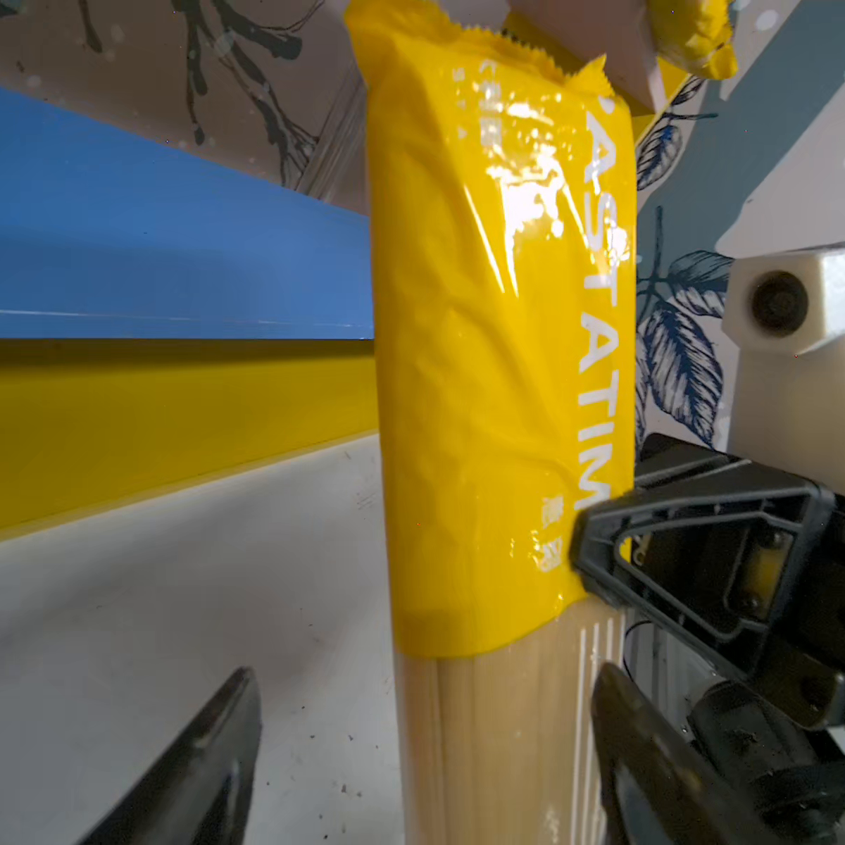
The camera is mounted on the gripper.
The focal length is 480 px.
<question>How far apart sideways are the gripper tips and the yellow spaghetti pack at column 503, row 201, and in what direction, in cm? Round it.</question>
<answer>2cm right.</answer>
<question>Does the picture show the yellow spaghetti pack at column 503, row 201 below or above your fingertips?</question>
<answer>Above.</answer>
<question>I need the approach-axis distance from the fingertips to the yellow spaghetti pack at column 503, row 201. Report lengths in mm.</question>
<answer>53mm.</answer>
